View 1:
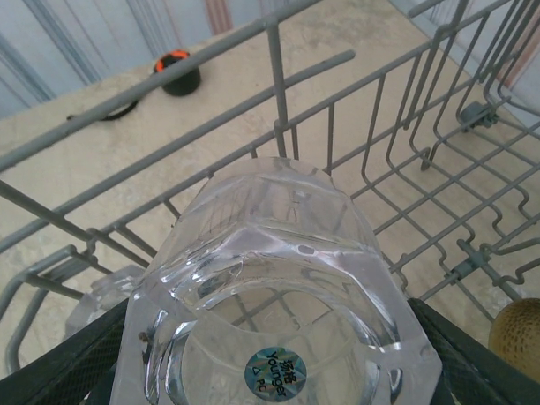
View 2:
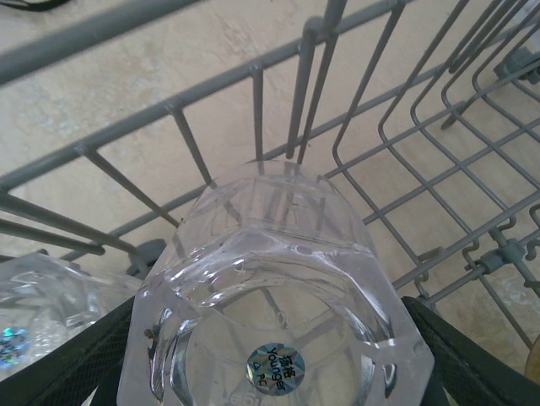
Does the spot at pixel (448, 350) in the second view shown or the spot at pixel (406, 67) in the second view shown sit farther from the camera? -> spot at pixel (406, 67) in the second view shown
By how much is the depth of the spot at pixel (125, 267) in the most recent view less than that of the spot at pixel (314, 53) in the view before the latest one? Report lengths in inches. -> 8.7
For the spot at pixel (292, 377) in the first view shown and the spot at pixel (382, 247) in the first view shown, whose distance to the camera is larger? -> spot at pixel (382, 247) in the first view shown
